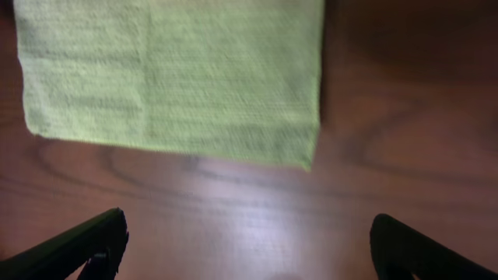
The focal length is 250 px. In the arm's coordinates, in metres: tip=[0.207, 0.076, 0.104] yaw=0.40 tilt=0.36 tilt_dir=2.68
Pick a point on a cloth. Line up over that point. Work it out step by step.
Cloth: pixel (180, 76)
Spot straight below the gripper: (281, 159)
Gap right in the picture ≈ -0.089 m
Gap up in the picture ≈ 0.068 m
Picture right, in the arm's axes = (cos(yaw), sin(yaw)) = (cos(0.40), sin(0.40)) = (0.921, 0.389)
Picture up, in the arm's axes = (-sin(yaw), cos(yaw)) = (-0.389, 0.921)
Move = gap right × picture right + gap up × picture up = -0.089 × (0.921, 0.389) + 0.068 × (-0.389, 0.921) = (-0.108, 0.028) m
Goal = tip + move = (0.207, 0.076) + (-0.108, 0.028) = (0.099, 0.104) m
Length of the move = √((-0.108)² + 0.028²) = 0.112 m
Lined up before moving (within 0.02 m)? 0.112 ≥ 0.02, so no
